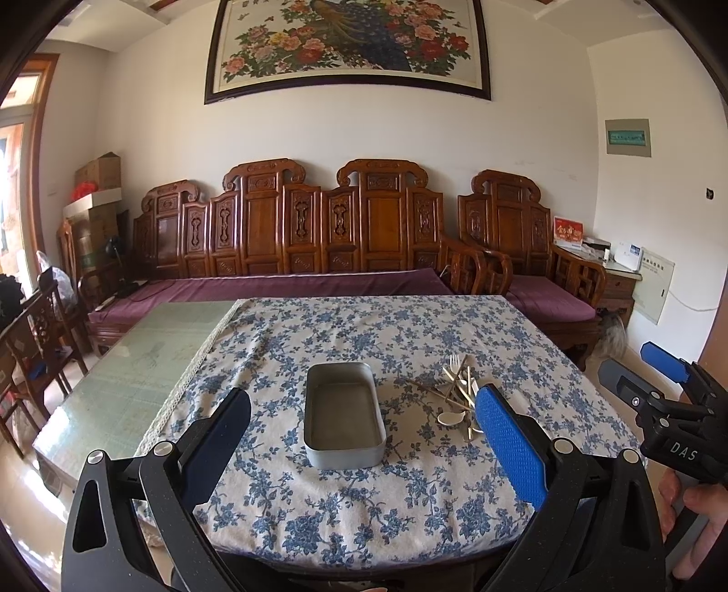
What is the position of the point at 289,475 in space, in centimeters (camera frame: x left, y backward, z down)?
(11.3, -36.2, 25.1)

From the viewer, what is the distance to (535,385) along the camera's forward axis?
1.752ft

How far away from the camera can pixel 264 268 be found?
1.563m

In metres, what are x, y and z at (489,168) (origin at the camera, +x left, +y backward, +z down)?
(-0.794, -1.477, -0.894)

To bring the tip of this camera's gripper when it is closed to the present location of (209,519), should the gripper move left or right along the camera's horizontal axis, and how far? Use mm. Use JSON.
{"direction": "left", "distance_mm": 218}

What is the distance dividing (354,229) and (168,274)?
4.188 ft

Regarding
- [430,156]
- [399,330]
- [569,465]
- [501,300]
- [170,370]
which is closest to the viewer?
[569,465]

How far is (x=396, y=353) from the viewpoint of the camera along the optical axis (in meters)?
0.669

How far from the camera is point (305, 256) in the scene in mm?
1557

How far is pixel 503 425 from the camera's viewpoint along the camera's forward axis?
8.8cm

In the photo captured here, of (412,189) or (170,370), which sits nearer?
(170,370)

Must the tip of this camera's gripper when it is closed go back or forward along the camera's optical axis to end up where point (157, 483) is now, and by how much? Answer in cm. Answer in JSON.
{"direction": "back", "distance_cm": 8.1}

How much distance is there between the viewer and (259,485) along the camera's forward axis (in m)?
0.340

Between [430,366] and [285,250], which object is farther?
[285,250]

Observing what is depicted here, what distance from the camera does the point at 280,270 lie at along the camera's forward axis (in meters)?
1.569

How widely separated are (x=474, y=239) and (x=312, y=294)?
39.75 inches

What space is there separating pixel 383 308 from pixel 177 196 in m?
1.582

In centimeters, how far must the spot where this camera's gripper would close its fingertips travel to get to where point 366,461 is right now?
30.9

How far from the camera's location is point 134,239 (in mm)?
1466

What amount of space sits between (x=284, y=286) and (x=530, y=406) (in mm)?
1211

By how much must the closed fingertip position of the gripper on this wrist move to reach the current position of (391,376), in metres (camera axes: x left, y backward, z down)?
(-0.059, -0.460, 0.108)

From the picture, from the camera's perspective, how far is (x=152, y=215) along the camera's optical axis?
1.449 metres

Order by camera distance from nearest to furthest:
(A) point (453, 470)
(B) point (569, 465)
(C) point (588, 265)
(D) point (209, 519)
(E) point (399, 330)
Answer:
(B) point (569, 465)
(D) point (209, 519)
(A) point (453, 470)
(E) point (399, 330)
(C) point (588, 265)

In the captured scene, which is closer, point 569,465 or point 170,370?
point 569,465

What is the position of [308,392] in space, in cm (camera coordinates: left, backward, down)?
(10.1, -48.7, 14.9)

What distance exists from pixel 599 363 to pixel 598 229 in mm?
1077

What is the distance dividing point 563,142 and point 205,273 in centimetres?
264.0
